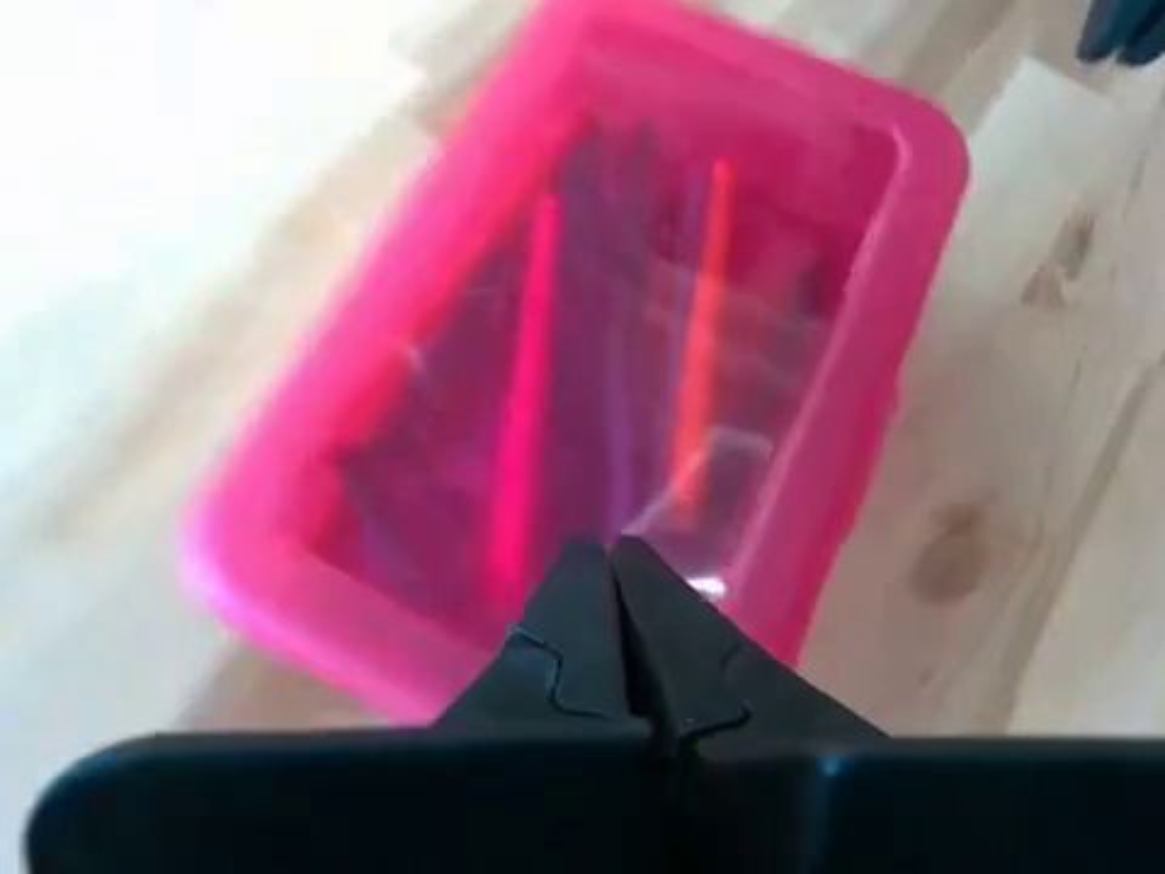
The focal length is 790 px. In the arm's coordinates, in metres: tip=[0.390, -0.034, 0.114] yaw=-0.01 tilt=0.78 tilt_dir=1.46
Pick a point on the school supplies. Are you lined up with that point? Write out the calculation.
School supplies: pixel (700, 290)
Going straight down, the gripper lands at: (547, 687)
Offset right in the image ≈ 0.050 m
Offset up in the image ≈ 0.124 m
Image right, in the arm's axes = (cos(yaw), sin(yaw)) = (cos(-0.01), sin(-0.01)) = (1.000, -0.010)
Image up, in the arm's axes = (-sin(yaw), cos(yaw)) = (0.010, 1.000)
Move = offset right · image right + offset up · image up = 0.050 · (1.000, -0.010) + 0.124 · (0.010, 1.000) = (0.051, 0.123) m
Target = tip + move = (0.390, -0.034) + (0.051, 0.123) = (0.441, 0.089) m
Distance to move = √(0.051² + 0.123²) = 0.133 m
Lined up (within 0.02 m)? 0.133 ≥ 0.02, so no
